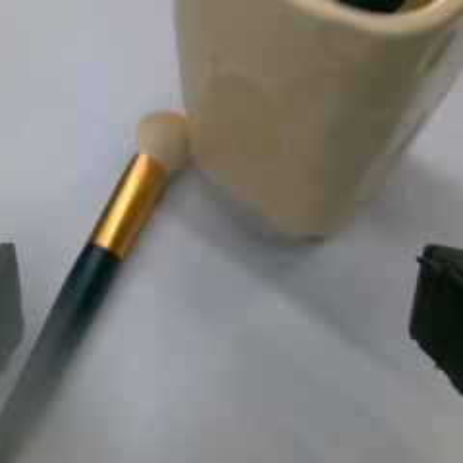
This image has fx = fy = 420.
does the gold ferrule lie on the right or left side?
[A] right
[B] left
[B] left
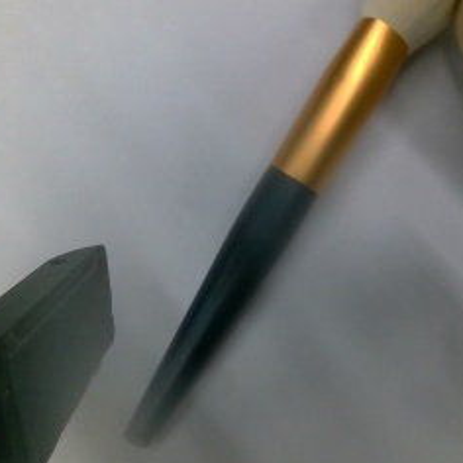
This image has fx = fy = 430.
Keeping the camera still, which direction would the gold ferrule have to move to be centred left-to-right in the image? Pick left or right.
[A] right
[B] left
[B] left
